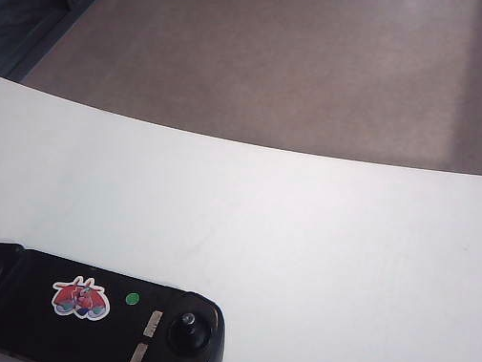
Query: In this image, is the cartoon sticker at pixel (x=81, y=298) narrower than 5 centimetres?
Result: Yes.
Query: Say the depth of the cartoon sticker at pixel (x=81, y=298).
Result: Around 32.0 centimetres.
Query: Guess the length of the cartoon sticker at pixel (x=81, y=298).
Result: Around 4.2 centimetres.
